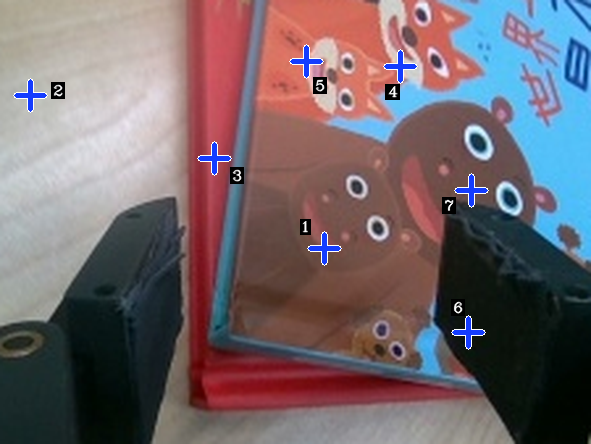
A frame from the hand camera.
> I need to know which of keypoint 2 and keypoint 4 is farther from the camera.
Keypoint 4.
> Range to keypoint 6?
~92 millimetres.
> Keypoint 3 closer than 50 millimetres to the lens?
No.
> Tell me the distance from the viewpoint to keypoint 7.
~148 millimetres.
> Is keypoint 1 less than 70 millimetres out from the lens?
No.
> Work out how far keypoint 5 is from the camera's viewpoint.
~138 millimetres.
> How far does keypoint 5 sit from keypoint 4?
~26 millimetres.
